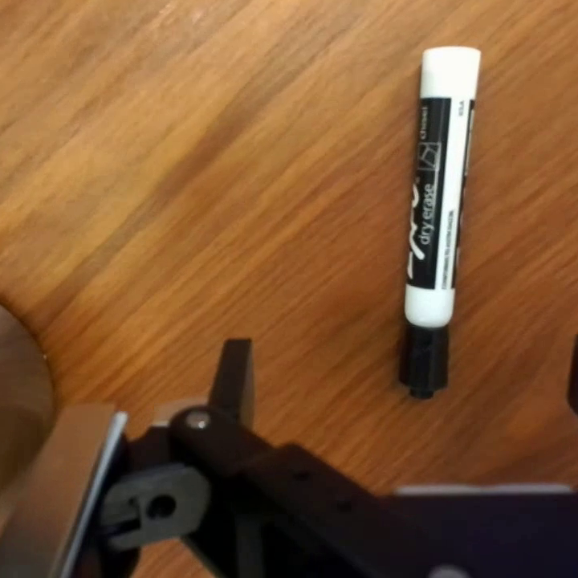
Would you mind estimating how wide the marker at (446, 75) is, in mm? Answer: 17 mm
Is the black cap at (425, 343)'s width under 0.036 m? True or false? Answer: true
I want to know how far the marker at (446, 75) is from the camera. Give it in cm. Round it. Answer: 19 cm
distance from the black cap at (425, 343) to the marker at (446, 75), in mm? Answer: 93 mm
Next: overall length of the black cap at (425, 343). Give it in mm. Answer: 28 mm
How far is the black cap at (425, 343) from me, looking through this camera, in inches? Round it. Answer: 9 in
